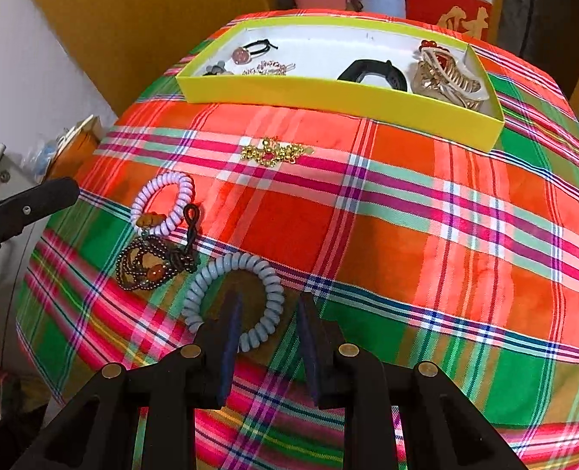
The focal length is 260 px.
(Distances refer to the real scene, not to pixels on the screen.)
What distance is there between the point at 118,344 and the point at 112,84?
3.689 ft

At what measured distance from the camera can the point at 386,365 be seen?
0.252 feet

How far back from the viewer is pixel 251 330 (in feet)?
0.414

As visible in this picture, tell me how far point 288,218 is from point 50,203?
14.6 centimetres

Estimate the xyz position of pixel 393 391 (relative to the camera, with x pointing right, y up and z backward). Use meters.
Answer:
(0.034, -0.048, -0.068)

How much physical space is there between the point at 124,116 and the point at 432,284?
13.36 inches

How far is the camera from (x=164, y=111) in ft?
0.751

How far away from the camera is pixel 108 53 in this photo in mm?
624

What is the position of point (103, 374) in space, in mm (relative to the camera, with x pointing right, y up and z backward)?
(-56, -43, -58)

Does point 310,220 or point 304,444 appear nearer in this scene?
point 304,444

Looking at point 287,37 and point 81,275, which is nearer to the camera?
point 81,275

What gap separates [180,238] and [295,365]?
0.105m

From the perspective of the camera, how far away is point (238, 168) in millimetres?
177

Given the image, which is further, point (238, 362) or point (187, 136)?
point (187, 136)

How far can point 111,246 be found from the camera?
0.544 ft

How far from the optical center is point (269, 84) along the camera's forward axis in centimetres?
18.0

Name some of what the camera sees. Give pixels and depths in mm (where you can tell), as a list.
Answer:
- yellow box (337,97): 173 mm
- lilac coil tie (164,204)
- plaid table (440,225): 137 mm
- blue coil tie (236,294)
- dark bead bracelet (148,266)

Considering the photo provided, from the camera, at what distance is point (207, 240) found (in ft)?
0.511
